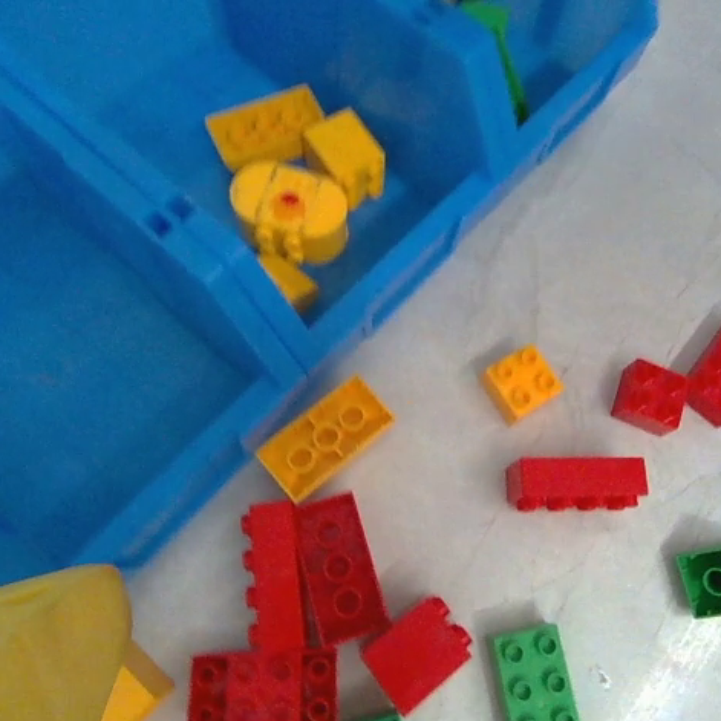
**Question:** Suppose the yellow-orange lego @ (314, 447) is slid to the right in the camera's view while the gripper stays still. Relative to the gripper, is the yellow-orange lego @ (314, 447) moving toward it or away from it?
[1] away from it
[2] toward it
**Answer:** 2

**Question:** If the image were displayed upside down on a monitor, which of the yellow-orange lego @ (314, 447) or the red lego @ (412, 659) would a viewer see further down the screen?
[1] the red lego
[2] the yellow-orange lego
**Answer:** 2

